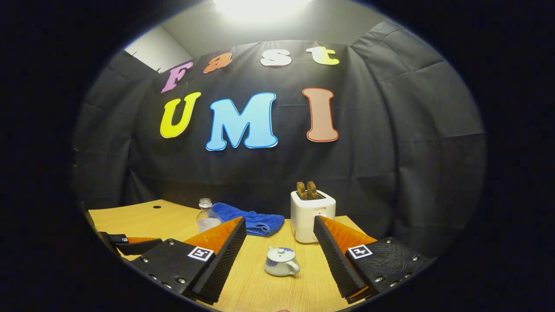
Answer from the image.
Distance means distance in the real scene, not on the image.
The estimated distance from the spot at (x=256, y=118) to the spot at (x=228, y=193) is 41.3 cm.
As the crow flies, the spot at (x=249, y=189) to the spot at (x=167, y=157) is 53.2 cm.
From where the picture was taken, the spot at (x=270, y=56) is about 66.5 cm away.
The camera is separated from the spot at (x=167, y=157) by 60.6 cm.
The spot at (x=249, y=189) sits 60.2 cm from the camera.
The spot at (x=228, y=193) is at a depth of 60.8 cm.
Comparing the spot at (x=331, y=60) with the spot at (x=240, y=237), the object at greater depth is the spot at (x=331, y=60).
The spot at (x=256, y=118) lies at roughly 60.3 cm from the camera.
